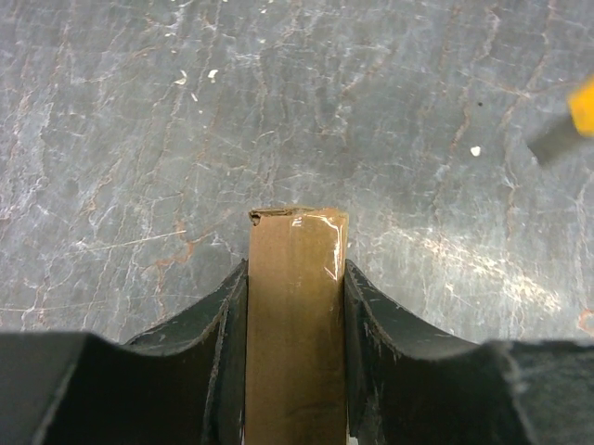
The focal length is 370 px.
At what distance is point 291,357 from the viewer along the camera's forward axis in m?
0.116

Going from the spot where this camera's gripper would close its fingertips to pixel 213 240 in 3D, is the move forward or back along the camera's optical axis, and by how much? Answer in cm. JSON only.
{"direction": "forward", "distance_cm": 11.0}

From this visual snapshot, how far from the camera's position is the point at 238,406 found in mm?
100

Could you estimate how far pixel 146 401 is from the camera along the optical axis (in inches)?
1.96

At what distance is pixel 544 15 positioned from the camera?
0.268 m

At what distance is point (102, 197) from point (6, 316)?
109mm

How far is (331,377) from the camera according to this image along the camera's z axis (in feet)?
0.378

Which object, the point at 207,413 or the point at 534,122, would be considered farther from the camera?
the point at 534,122

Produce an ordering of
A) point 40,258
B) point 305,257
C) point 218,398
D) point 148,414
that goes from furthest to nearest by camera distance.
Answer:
point 40,258 → point 305,257 → point 218,398 → point 148,414

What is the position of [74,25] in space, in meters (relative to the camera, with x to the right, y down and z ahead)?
(-0.185, -0.161, 0.292)

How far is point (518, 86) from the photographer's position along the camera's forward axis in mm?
261

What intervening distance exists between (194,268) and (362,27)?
0.220m

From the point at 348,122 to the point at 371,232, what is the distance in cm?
8.2

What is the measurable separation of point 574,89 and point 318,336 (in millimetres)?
272

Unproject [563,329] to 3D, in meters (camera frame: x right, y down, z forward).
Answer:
(0.171, 0.070, 0.236)

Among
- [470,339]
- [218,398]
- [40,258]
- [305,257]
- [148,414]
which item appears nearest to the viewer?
[148,414]

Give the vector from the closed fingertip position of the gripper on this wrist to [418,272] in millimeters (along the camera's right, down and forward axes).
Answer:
(81, 14, 98)

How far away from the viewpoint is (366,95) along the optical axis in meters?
0.268

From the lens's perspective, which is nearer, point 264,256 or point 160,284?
point 264,256

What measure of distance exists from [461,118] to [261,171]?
0.491ft

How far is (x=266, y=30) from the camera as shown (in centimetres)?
28.0

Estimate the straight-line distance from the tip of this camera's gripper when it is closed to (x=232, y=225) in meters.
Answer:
0.122

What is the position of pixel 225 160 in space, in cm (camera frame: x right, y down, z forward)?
(-5.6, -4.6, 26.7)

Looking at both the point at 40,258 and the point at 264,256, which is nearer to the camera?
the point at 264,256

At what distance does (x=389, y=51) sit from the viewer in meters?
0.271

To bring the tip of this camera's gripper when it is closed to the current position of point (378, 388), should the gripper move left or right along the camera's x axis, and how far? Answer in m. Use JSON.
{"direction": "right", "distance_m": 0.018}

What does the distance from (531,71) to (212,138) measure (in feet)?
0.784
